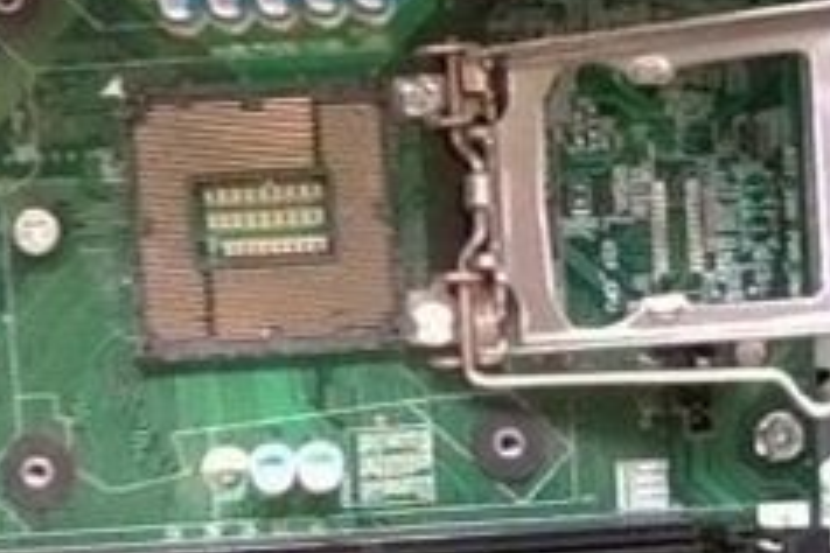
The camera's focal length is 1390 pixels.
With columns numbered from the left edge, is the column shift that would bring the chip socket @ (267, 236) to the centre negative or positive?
Positive.
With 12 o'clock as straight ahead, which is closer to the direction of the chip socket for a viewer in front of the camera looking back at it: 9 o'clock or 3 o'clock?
3 o'clock.
